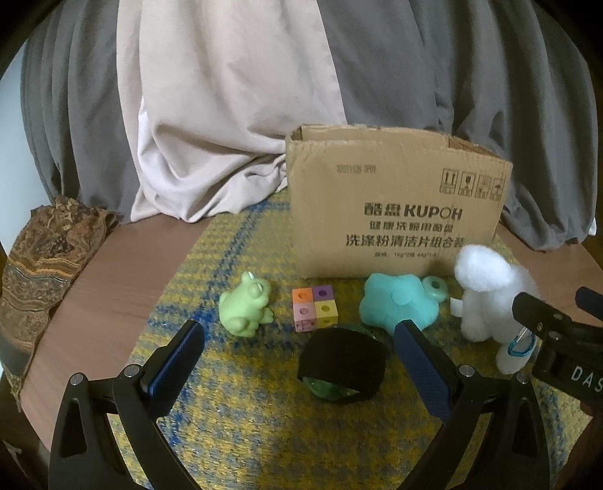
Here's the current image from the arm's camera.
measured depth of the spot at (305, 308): 209 mm
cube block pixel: (319, 306)
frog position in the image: (247, 305)
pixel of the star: not in frame
